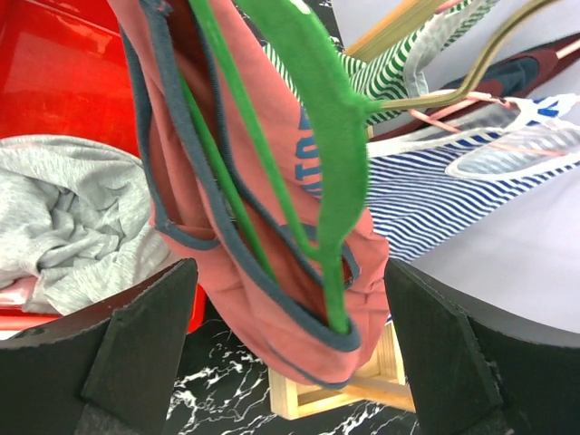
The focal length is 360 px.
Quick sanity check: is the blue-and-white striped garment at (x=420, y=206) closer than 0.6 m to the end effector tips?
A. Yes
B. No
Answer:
A
